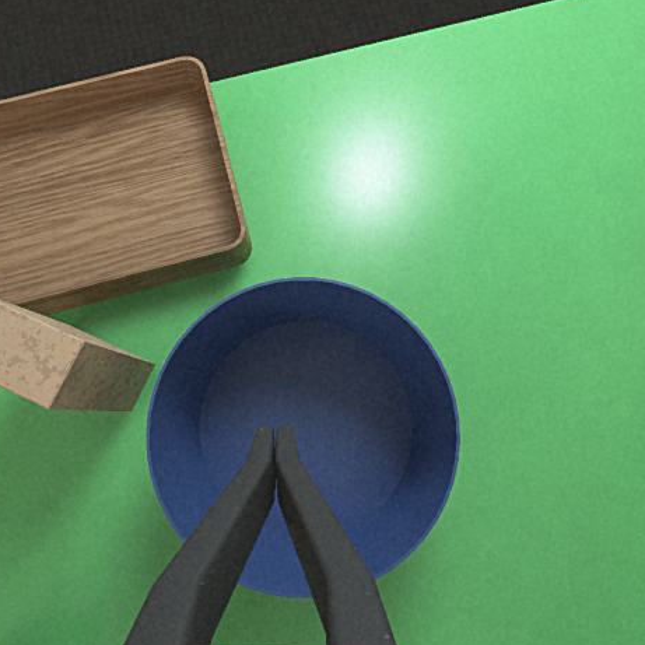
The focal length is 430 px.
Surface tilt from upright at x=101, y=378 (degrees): 0
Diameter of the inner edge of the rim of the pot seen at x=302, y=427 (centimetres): 15.5
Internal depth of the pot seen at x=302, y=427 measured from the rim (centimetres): 7.2
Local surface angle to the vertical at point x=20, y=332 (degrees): 90
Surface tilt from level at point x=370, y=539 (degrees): 84
